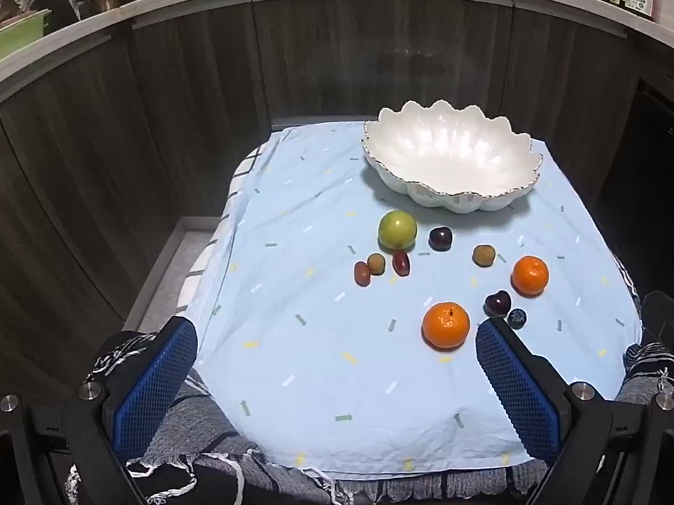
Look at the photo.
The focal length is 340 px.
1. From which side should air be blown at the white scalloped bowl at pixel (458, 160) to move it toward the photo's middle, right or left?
right
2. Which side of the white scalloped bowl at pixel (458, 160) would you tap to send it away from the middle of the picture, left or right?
left
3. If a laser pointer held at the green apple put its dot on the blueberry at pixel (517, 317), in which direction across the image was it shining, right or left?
right
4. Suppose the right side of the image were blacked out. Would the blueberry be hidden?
yes
